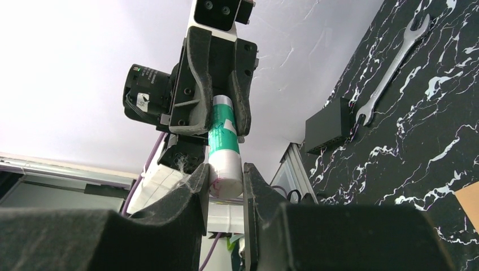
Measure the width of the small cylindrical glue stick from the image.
About 1.8 centimetres
